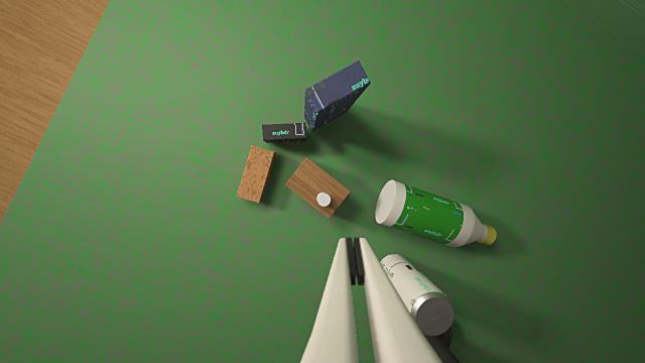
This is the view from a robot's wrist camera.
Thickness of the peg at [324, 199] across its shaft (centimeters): 2
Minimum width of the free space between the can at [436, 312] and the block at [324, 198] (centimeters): 12
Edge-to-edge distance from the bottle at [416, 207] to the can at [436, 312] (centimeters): 4
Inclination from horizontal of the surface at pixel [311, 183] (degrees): 0
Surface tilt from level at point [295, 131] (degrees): 0
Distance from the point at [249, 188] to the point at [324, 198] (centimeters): 11
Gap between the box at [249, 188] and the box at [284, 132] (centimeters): 1
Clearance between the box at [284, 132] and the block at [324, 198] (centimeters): 3
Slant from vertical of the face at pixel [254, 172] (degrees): 90
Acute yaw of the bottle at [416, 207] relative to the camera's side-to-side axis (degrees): 19
